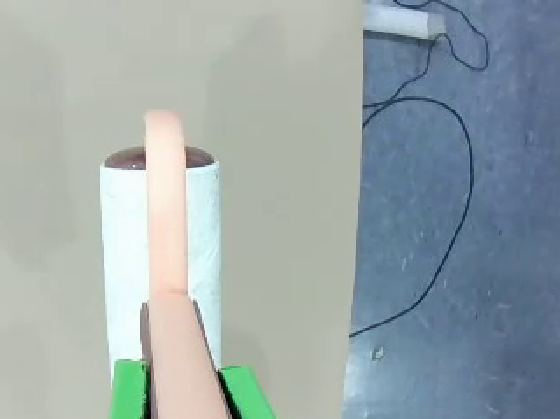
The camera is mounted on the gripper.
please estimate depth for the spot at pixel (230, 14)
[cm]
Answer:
39.5 cm
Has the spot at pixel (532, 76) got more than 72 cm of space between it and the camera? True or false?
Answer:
true
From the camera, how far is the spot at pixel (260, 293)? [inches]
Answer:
15.7 in
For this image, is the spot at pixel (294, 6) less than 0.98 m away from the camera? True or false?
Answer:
true
